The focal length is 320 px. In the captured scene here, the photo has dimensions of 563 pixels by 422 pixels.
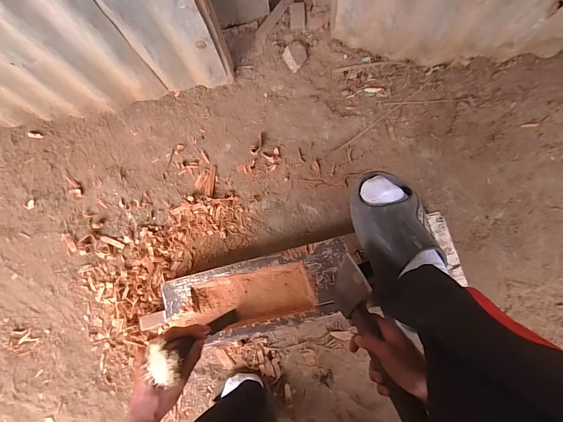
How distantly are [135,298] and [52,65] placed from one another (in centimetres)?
45.4

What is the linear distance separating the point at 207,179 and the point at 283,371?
1.374 ft

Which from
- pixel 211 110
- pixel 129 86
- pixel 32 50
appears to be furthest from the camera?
pixel 211 110

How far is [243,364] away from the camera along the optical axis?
25.05 inches

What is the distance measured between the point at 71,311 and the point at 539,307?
0.937 metres

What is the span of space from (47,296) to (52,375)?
16.5 cm

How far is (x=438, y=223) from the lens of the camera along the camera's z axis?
58.6 cm

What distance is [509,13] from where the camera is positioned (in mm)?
519

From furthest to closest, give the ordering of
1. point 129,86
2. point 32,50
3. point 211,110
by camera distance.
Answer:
1. point 211,110
2. point 129,86
3. point 32,50

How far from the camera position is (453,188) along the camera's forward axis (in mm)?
650

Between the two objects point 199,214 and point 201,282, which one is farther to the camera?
point 199,214

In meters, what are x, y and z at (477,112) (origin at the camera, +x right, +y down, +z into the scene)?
(0.395, -0.200, 0.664)

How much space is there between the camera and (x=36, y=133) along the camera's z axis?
70.9 cm

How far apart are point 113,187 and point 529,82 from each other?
88.3 centimetres

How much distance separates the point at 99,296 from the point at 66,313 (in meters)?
0.086

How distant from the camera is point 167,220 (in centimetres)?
67.8

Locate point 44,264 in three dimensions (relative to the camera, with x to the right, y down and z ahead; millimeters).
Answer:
(-524, 118, 688)

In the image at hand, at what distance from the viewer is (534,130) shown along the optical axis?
2.119 feet

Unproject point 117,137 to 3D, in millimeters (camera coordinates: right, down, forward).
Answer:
(-366, -163, 700)

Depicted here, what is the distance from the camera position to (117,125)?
702 mm

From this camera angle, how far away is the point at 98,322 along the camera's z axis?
66.8 cm

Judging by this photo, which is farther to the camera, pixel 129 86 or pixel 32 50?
pixel 129 86
